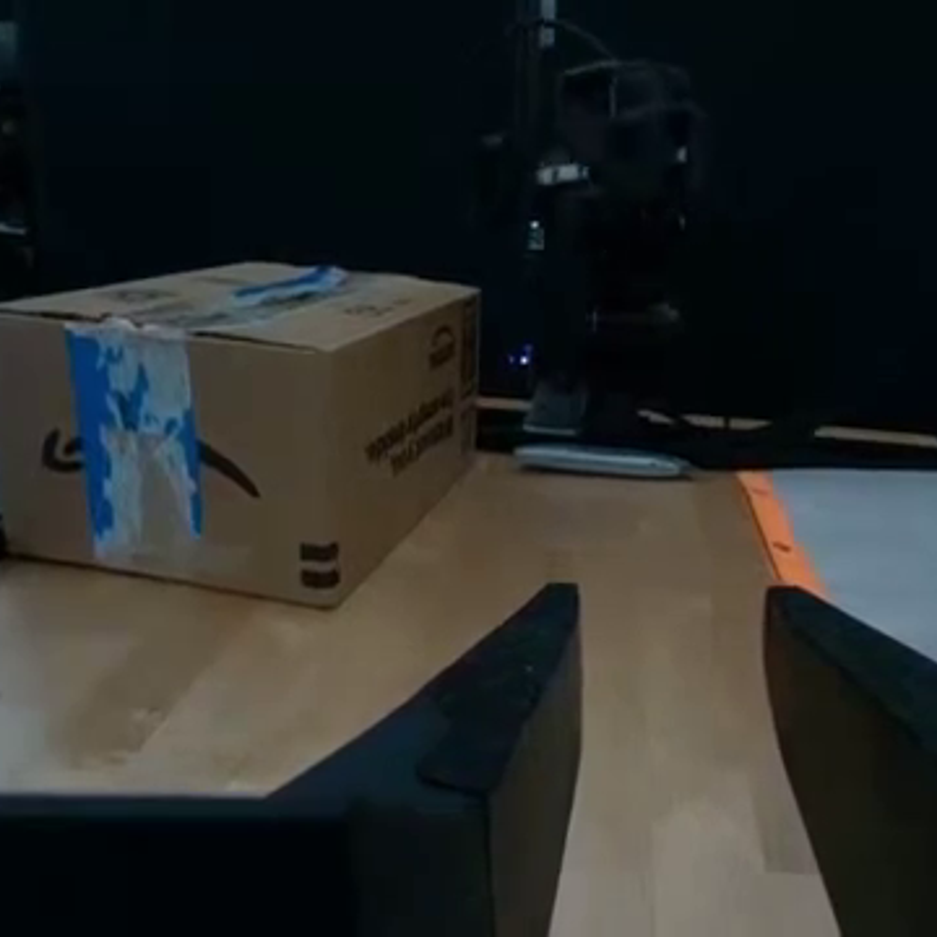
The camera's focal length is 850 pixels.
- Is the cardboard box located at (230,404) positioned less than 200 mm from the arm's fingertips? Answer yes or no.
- no
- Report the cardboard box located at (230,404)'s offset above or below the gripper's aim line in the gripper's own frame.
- 59 mm down
